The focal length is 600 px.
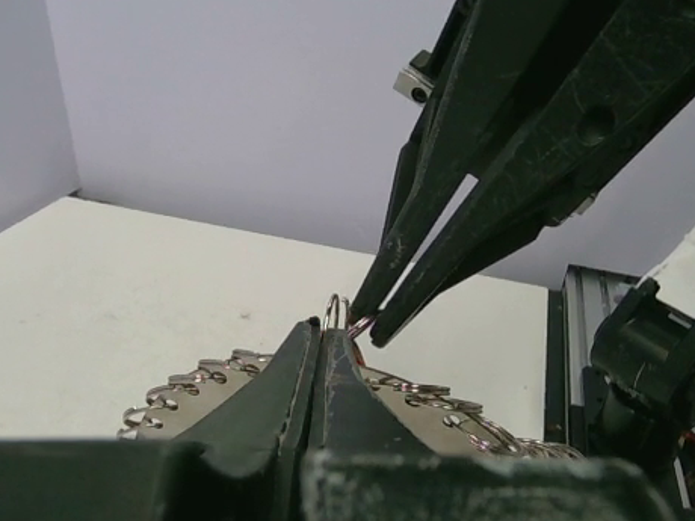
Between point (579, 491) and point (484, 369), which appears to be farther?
point (484, 369)

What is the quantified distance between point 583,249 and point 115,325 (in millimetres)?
563

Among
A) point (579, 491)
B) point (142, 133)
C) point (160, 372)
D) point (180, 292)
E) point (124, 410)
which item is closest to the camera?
point (579, 491)

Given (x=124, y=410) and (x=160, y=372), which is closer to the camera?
(x=124, y=410)

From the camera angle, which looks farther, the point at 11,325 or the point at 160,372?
the point at 11,325

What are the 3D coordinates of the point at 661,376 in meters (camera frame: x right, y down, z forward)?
(0.218, 0.081, 0.412)

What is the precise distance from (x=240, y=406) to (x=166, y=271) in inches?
26.08

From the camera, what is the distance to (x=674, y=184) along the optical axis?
2.236 ft

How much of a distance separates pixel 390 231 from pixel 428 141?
1.06 inches

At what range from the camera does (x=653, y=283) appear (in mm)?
430

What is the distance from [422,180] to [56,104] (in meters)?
0.85

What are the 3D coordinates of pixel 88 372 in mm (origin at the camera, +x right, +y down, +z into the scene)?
(-246, 106, 558)

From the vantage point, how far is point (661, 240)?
0.72m

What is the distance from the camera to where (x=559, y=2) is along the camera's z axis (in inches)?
5.50

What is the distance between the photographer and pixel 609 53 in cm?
13.9

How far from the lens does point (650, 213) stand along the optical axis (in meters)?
0.70

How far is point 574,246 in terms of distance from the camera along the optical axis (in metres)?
0.75

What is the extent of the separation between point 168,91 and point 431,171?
741 mm

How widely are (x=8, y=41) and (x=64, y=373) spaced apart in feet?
1.53

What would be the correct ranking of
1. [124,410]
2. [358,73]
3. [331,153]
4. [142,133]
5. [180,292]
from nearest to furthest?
[124,410] < [180,292] < [358,73] < [331,153] < [142,133]

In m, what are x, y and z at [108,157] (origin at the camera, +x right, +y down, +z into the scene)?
(-0.364, -0.156, 0.899)

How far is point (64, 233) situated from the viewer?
0.79m

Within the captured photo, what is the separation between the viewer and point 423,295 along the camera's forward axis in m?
0.16
